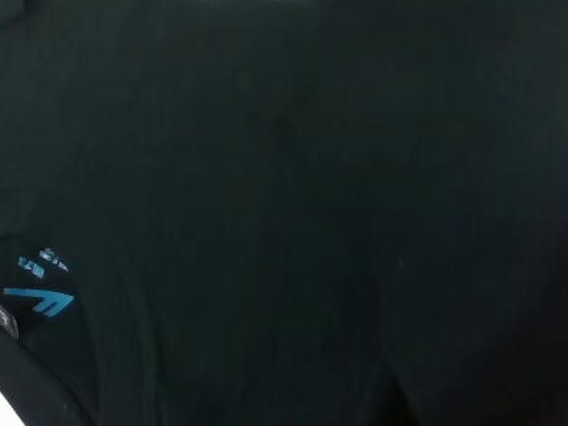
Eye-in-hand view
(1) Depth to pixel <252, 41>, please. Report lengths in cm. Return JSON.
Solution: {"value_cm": 26.4}
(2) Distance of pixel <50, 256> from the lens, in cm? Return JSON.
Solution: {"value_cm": 30.3}
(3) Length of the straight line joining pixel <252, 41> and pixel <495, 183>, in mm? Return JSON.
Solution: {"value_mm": 106}
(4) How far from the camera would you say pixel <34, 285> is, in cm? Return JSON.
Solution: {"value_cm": 30.5}
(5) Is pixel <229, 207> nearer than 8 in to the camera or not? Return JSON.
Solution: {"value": false}
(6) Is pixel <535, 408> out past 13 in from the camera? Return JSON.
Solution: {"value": false}
